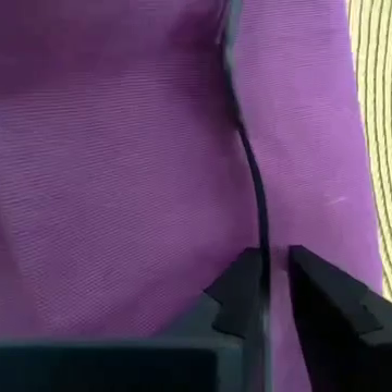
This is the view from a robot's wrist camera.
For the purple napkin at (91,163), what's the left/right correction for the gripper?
Left: 51 mm.
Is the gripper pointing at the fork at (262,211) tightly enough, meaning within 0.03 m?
Yes.
